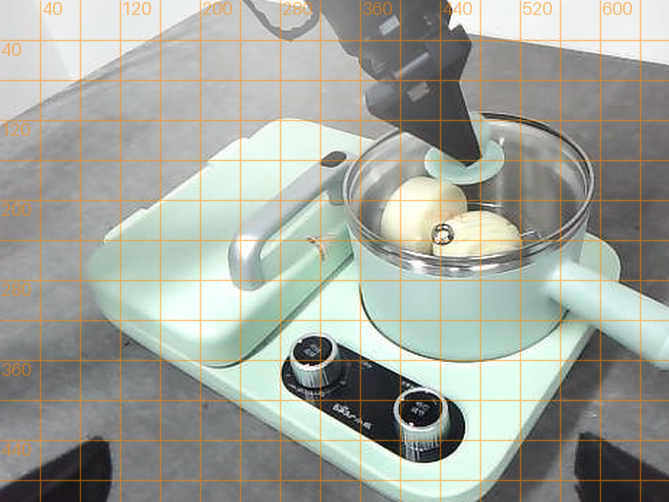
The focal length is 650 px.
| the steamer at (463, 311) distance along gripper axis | 10.4 in. |
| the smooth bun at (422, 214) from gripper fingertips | 13.1 in. |
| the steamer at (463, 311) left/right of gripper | Right. |
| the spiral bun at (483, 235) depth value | 16.1 in. |
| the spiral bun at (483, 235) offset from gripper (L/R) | 3.5 in to the right. |
